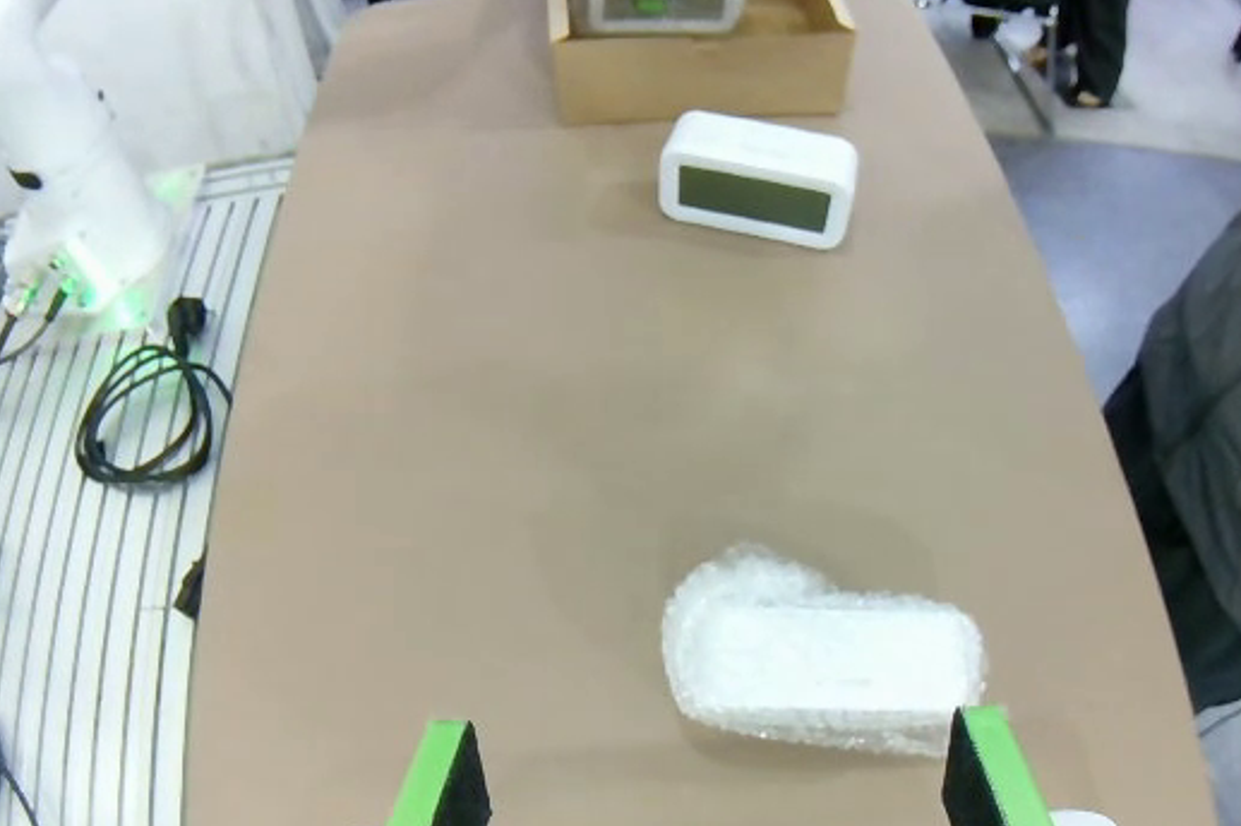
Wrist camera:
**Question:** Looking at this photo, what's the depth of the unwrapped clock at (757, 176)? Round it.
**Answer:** about 57 cm

